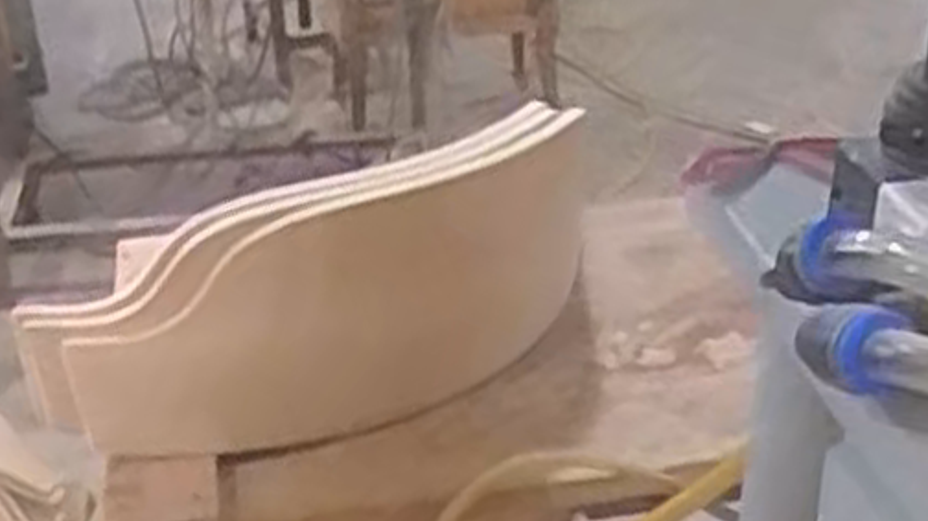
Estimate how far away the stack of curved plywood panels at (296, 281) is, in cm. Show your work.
Opposite edges: (35, 400), (582, 222)
Physical span ≈ 37.2 cm
Apparent span = √((582 - 35)² + (400 - 222)²) = 575 px
Focal length ≈ 1460 px
Distance = focal length · physical span / apparent span = 1460 · 37.2 / 575 = 94.5 cm
